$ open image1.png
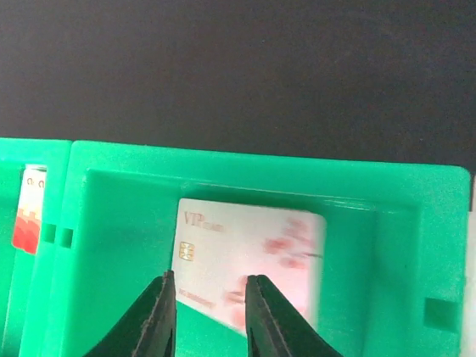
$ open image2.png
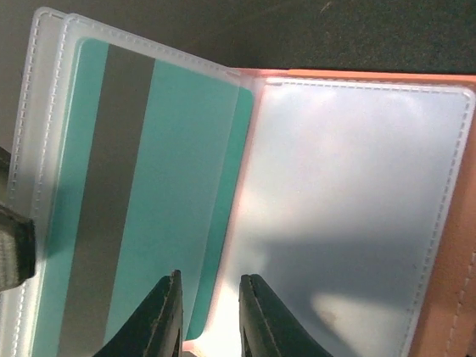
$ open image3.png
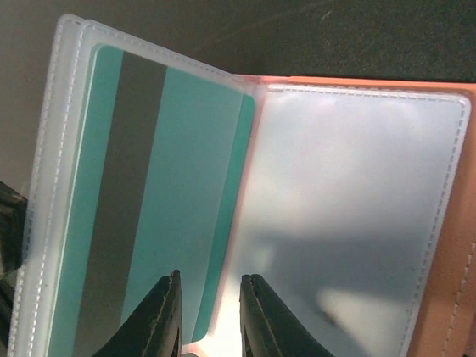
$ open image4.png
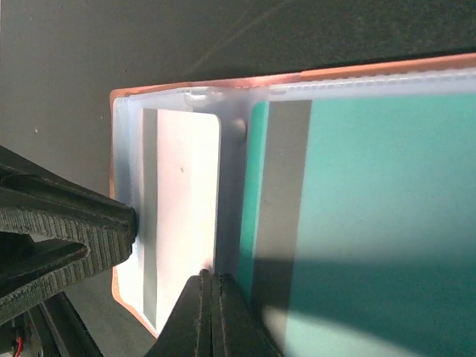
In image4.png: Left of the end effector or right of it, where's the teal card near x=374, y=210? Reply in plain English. Going by the photo, right.
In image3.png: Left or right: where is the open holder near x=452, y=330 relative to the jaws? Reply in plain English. I'd say right.
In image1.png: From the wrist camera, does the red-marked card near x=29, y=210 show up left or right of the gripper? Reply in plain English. Left.
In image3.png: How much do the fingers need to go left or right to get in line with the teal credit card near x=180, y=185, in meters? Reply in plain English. That's 0.009 metres to the left.
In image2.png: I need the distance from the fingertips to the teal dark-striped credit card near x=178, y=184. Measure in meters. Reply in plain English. Approximately 0.033 metres.
